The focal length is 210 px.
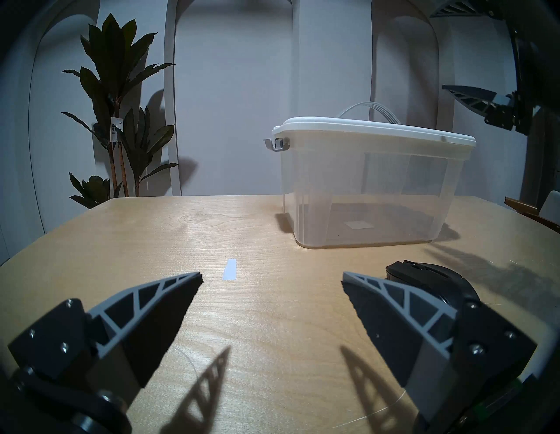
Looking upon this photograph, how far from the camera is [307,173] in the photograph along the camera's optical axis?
267 millimetres

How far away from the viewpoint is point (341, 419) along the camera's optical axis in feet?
0.329

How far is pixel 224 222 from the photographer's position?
1.278 ft

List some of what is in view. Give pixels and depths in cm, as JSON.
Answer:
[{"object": "lidded storage container", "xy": [368, 188], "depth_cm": 27.8}]

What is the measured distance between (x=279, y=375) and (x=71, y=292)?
23.2 centimetres

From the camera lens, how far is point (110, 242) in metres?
0.303

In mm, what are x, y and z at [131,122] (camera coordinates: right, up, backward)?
(-776, 502, -1030)

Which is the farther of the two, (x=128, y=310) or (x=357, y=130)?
(x=357, y=130)

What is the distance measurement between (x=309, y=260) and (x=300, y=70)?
4.464 feet

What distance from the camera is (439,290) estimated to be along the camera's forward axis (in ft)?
0.510

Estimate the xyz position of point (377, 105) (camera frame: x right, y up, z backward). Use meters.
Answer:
(0.777, 0.857, -1.544)

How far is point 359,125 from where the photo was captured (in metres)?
0.240

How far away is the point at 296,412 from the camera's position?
0.107 m

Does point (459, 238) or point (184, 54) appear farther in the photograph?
point (184, 54)

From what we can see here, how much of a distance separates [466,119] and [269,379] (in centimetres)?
231.7

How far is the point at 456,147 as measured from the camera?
264 mm

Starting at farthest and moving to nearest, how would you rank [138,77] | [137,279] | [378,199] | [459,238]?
1. [138,77]
2. [459,238]
3. [378,199]
4. [137,279]

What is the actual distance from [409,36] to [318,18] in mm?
904
